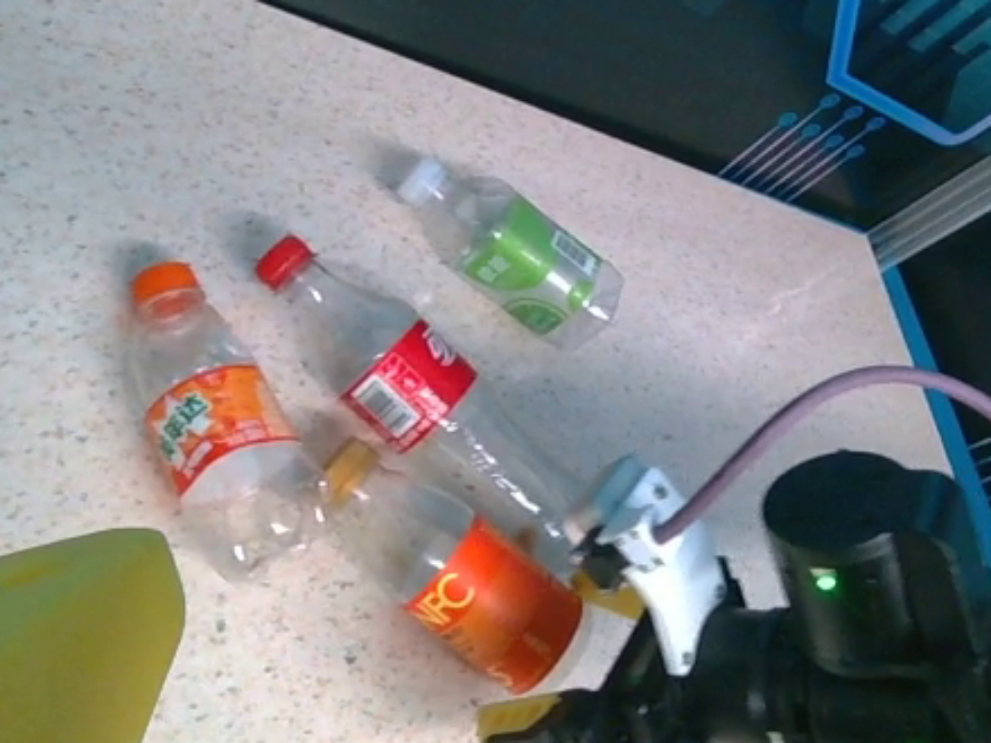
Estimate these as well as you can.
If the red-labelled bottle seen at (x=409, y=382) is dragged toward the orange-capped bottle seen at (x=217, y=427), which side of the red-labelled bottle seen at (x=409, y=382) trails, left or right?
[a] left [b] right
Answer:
[b]
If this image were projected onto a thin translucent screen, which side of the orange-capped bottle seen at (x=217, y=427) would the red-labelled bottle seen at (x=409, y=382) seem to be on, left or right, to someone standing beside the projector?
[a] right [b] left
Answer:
[a]
